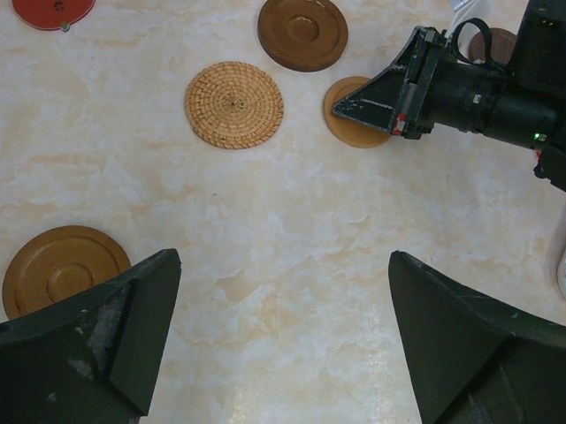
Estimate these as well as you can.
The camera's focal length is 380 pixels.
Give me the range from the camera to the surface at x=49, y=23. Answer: The surface at x=49, y=23 sits about 41.5 cm away.
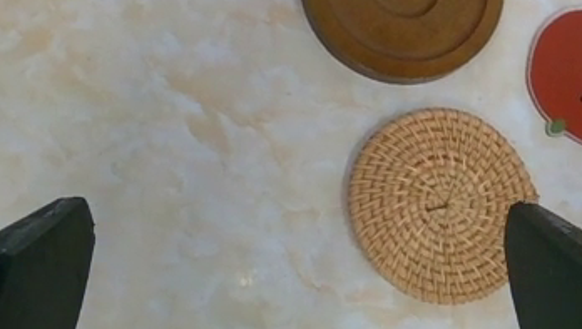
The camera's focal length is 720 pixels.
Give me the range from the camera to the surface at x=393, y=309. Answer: The surface at x=393, y=309 sits about 36.2 cm away.
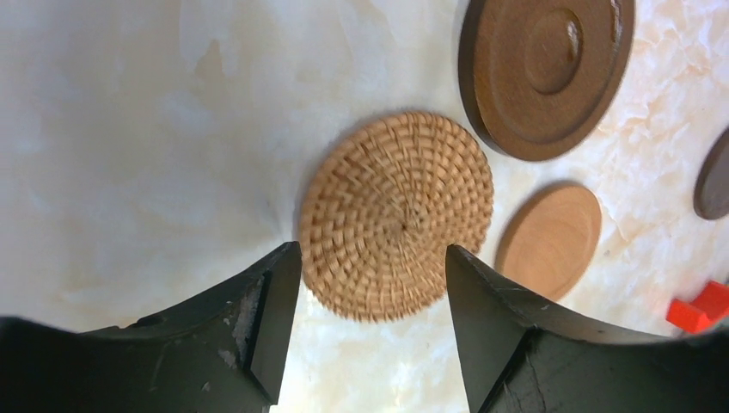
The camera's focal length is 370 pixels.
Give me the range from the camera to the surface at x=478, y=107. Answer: The surface at x=478, y=107 sits about 17.1 cm away.
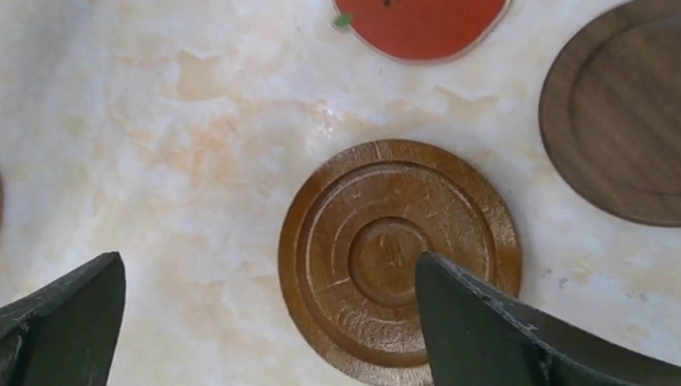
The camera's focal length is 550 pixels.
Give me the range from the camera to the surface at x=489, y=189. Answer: The surface at x=489, y=189 sits about 23.6 cm away.
